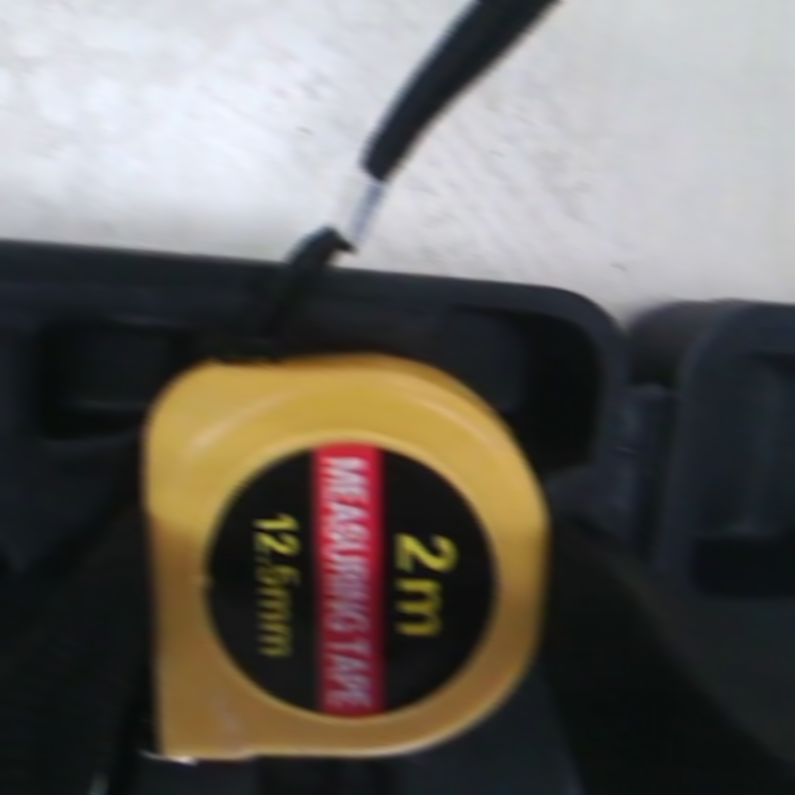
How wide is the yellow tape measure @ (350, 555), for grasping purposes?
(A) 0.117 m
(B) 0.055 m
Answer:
(B)
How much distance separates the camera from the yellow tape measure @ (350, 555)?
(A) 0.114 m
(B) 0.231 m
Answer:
(A)
